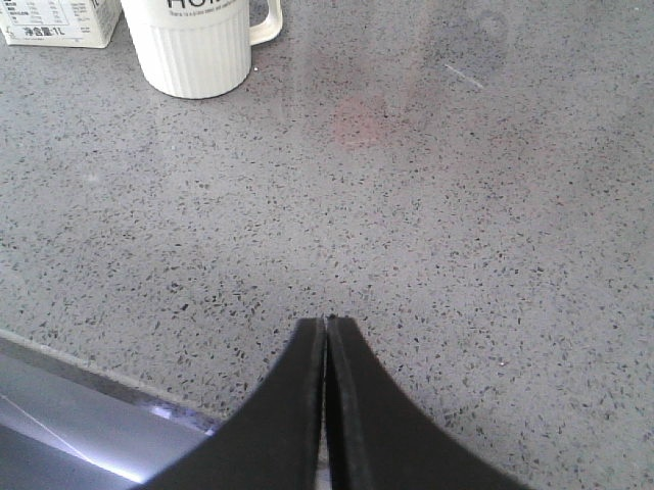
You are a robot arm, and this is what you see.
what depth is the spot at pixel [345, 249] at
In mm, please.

279 millimetres

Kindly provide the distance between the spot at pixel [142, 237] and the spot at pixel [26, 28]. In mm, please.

199 millimetres

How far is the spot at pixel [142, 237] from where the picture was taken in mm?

277 millimetres

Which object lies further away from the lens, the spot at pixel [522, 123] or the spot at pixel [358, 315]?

the spot at pixel [522, 123]

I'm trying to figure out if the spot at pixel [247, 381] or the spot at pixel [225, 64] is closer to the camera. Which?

the spot at pixel [247, 381]

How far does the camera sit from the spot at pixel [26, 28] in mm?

356 millimetres

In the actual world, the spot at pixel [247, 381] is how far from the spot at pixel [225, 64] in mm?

207 millimetres

